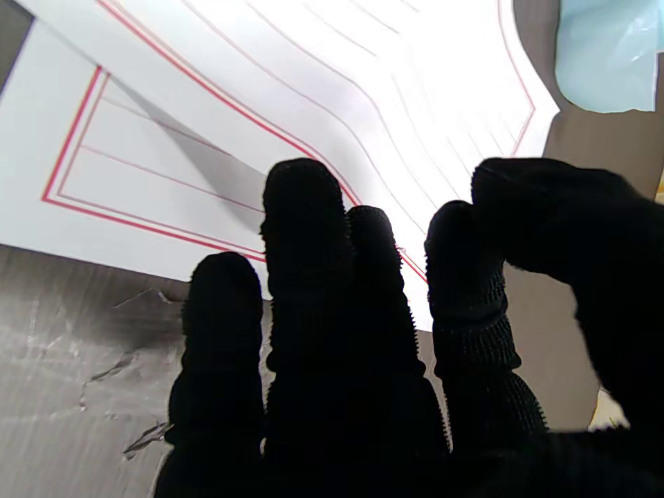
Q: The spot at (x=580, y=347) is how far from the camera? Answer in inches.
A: Looks like 14.4 inches.
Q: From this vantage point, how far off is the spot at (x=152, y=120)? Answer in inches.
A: Its depth is about 5.2 inches.
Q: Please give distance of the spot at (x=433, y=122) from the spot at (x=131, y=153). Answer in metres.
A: Around 0.139 metres, point to point.
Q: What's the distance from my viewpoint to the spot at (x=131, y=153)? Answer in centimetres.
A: Looks like 13.1 centimetres.
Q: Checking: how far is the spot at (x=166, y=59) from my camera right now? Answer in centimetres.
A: It's 13.0 centimetres away.
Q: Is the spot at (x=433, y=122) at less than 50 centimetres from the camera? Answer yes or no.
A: Yes.
